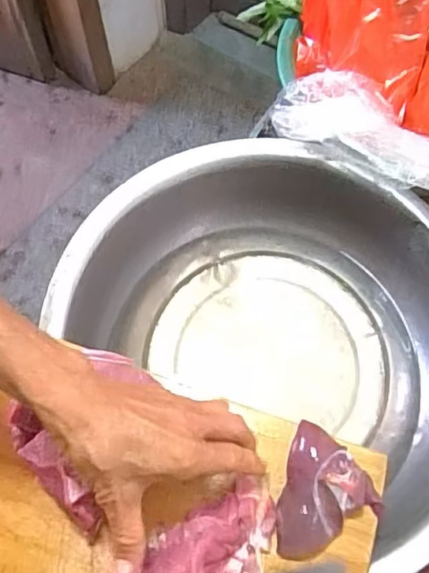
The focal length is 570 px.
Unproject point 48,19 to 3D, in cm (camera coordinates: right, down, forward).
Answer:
(-42.7, -68.6, 139.9)

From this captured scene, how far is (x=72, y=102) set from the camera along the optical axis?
149.0 cm

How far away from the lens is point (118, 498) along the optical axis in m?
0.391

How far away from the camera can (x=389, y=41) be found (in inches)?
24.20

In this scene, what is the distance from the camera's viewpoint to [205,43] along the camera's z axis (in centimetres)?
154.3

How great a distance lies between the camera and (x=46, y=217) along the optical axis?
1354 mm

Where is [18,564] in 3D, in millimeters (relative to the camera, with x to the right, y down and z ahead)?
(-142, 200, 445)

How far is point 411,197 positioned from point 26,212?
1.038 metres

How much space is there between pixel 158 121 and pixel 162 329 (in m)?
0.928

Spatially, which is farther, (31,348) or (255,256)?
(255,256)

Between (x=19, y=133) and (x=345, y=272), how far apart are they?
1.090 metres

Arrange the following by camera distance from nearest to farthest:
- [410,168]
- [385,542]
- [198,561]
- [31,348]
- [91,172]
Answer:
[31,348] < [198,561] < [385,542] < [410,168] < [91,172]

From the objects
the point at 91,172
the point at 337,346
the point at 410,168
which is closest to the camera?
the point at 410,168

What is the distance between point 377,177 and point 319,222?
0.106 metres

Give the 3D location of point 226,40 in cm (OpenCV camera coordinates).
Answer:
(3.5, -70.0, 155.0)

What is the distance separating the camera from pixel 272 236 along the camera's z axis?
0.686 m

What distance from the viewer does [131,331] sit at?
0.653m

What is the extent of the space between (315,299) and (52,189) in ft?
3.011

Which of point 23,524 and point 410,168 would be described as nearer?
point 23,524

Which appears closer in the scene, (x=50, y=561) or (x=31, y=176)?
(x=50, y=561)

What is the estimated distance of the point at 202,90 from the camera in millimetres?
1468

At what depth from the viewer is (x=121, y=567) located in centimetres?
39.9

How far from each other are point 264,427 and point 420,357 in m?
0.225
